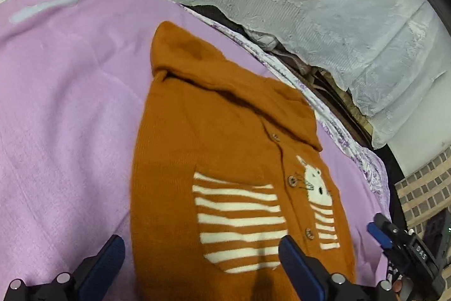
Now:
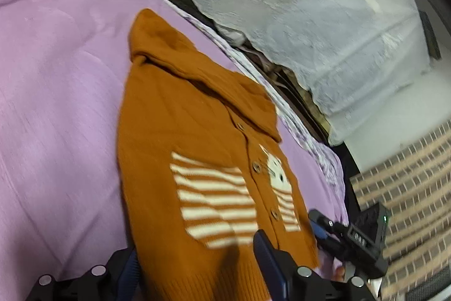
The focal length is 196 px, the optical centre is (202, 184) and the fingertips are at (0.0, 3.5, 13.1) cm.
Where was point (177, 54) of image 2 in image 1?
[202, 65]
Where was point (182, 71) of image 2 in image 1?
[208, 82]
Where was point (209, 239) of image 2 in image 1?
[228, 264]
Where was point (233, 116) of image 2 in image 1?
[267, 126]
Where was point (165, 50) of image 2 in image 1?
[189, 62]
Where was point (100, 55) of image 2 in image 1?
[119, 74]
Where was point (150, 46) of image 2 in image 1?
[172, 59]
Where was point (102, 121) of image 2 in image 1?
[118, 143]
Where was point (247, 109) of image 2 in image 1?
[282, 117]
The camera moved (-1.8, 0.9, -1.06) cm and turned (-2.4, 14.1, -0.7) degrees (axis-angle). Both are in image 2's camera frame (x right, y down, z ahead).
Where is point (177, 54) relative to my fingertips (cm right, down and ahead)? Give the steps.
In image 1: (202, 65)
Lens distortion: too large to triangulate
Estimated depth: about 22.9 cm
Right of the camera: about -3.6 cm
Down from the camera: about -18.3 cm
From the fingertips = (right, down, depth) - fingertips = (-3.6, -18.3, 22.9) - (0.0, 3.5, 13.1) = (-3.6, -21.8, 9.8) cm
Between the fingers? no
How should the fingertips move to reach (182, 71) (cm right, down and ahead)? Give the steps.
In image 1: (208, 82)
Lens distortion: too large to triangulate
Estimated depth: about 21.2 cm
Right of the camera: about -2.5 cm
Down from the camera: about -14.0 cm
From the fingertips = (right, down, depth) - fingertips = (-2.5, -14.0, 21.2) - (0.0, 3.5, 13.1) = (-2.5, -17.5, 8.1) cm
Between the fingers? no
